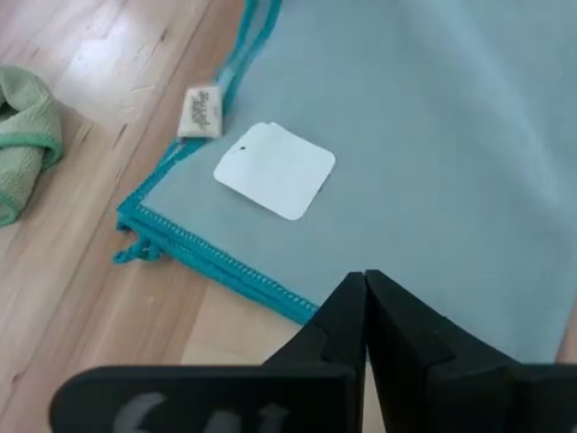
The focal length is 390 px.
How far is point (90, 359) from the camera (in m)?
0.164
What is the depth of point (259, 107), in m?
0.200
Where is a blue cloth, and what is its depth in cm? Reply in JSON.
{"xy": [459, 95], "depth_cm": 17.0}
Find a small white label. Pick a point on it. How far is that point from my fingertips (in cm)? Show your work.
Where the fingertips would meet: at (361, 288), depth ≈ 11.0 cm
Small white label: at (275, 167), depth ≈ 18.0 cm
Forward = object depth − fingertip depth = 18.0 − 11.0 = 7.0 cm
Right of the fingertips ≈ -3.3 cm
Down from the fingertips ≈ -4.3 cm
Distance = √(forward² + right² + down²) = √(7.0² + (-3.3)² + (-4.3)²) = 8.9 cm
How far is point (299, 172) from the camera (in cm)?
17.5
